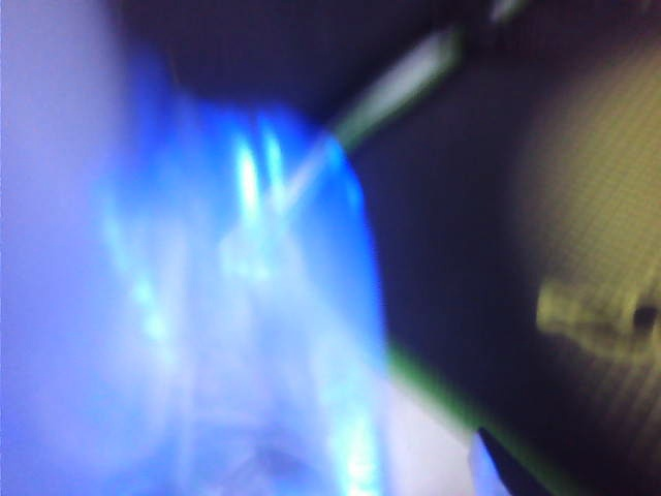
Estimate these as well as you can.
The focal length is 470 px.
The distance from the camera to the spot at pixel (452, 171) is 16.6 cm.
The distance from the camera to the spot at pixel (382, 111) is 19.1 cm.
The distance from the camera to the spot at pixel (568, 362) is 12.2 cm.
